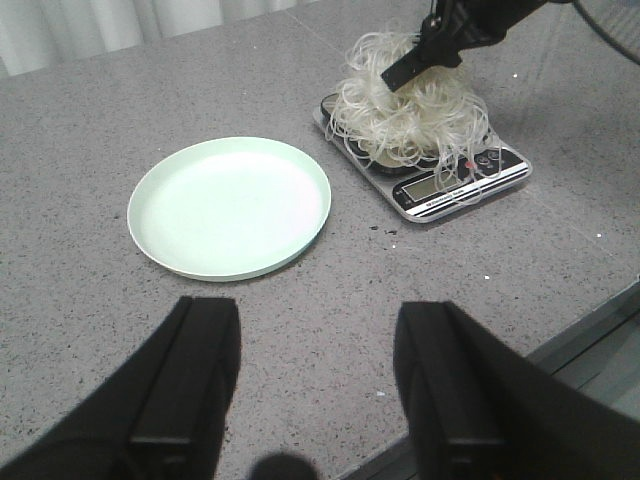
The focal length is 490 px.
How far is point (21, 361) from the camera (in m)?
0.358
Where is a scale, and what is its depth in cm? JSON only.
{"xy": [412, 190], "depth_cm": 45.1}
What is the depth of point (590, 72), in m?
0.636
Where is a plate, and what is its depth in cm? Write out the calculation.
Position in the image: (227, 209)
Edges: (129, 229), (329, 189)
Apparent span = √((329 − 129)² + (229 − 189)²) = 204 px
Real span ≈ 17.8 cm
Depth = focal length × real span / apparent span = 490 × 17.8 / 204 = 42.8 cm
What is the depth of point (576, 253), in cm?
42.2
